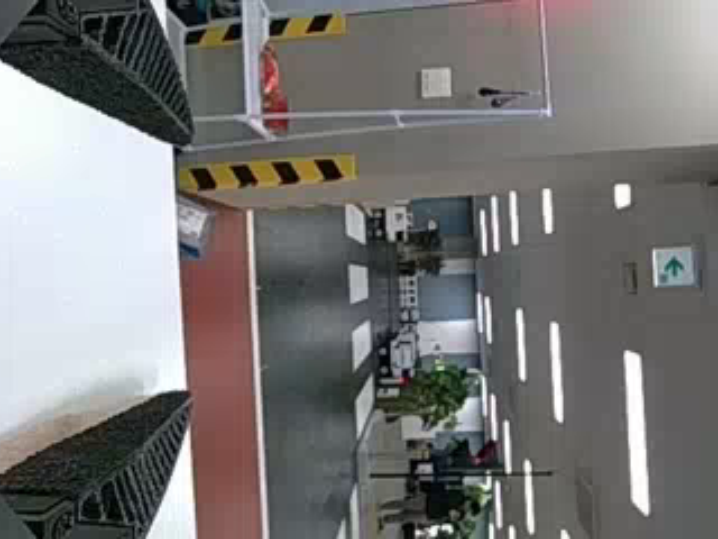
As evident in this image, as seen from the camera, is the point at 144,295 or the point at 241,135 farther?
the point at 241,135

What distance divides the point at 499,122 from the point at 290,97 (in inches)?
35.18

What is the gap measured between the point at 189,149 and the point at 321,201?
0.77 metres

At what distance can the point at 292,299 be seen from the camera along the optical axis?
401.6 cm

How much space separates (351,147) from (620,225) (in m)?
2.87

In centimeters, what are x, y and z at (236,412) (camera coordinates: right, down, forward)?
(-67.7, 79.5, 275.4)

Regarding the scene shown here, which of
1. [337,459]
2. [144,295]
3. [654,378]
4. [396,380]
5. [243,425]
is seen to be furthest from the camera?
[396,380]

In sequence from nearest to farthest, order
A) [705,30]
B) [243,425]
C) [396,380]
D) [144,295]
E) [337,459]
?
[144,295]
[705,30]
[243,425]
[337,459]
[396,380]

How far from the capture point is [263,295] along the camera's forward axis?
334.9 centimetres

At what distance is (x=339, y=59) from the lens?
6.839 feet

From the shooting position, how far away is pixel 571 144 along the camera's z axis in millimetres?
1926

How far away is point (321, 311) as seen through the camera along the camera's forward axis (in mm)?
4997

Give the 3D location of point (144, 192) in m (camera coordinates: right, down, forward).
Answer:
(-0.218, -0.079, 0.507)

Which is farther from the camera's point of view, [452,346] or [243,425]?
[452,346]

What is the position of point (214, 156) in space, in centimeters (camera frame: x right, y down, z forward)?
(-62.5, -49.4, 214.6)

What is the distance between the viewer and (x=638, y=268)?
11.789ft

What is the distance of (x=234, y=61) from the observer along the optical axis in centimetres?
213.6

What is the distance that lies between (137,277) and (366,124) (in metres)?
1.69

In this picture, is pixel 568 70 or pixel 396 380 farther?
pixel 396 380

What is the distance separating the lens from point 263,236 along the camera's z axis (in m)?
3.42

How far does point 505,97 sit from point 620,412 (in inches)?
134.22

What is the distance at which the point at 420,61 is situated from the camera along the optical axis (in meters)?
2.03

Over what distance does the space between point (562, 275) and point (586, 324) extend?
99.8cm
